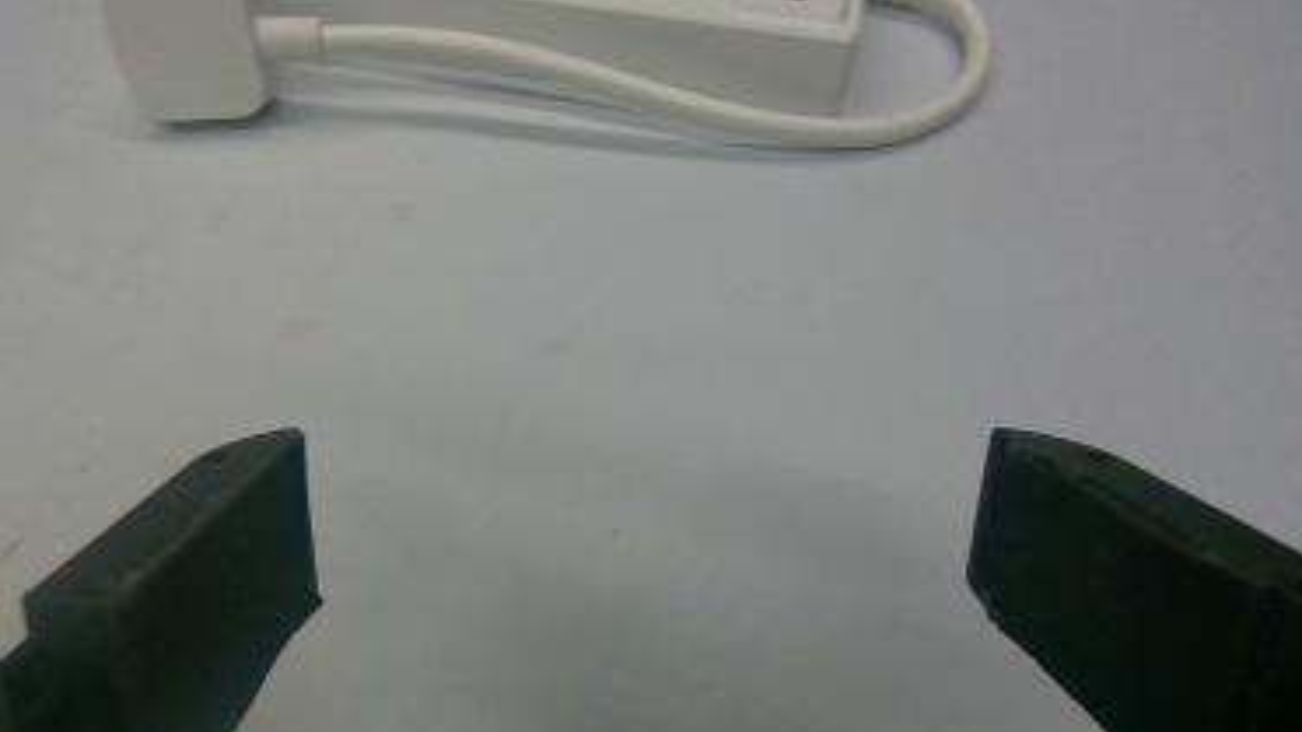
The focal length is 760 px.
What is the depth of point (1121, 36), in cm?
23.5
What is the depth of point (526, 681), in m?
0.132
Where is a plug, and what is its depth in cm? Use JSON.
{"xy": [187, 61], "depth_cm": 19.8}
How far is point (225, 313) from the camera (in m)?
0.177
